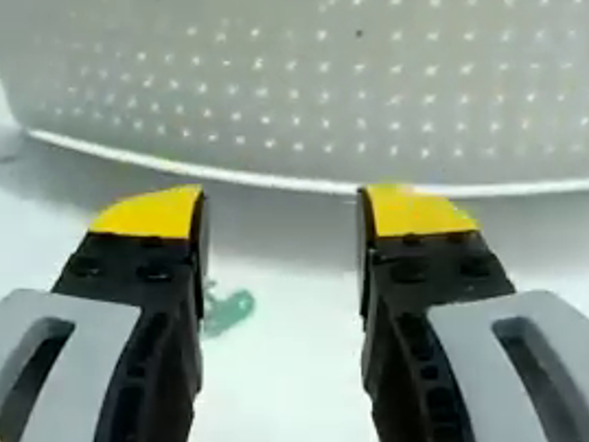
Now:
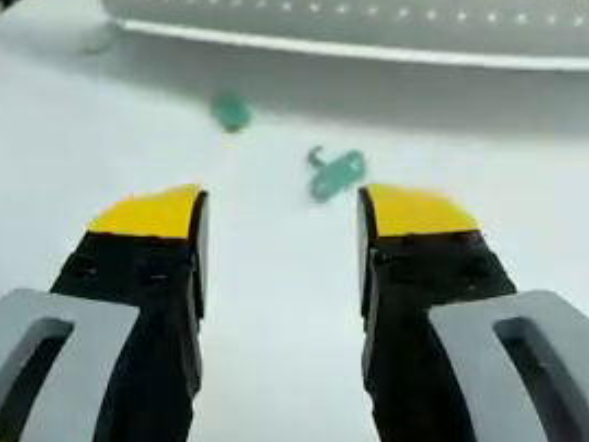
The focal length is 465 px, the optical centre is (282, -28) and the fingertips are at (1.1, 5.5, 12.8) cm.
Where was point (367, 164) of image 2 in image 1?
[256, 304]
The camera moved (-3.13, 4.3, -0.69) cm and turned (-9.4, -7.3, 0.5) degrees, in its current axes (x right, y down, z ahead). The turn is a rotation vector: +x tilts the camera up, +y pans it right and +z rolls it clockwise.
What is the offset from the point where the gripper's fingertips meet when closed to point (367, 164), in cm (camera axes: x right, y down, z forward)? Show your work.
Same point in image 1: (256, 304)
Lens distortion: too large to triangulate
Depth ≈ 30.3 cm
Right of the camera ≈ 6.0 cm
Down from the camera ≈ 13.5 cm
Offset = (right, down, depth) - fingertips = (6.0, 13.5, 30.3) - (1.1, 5.5, 12.8) = (4.9, 8.0, 17.5) cm
Between the fingers? no
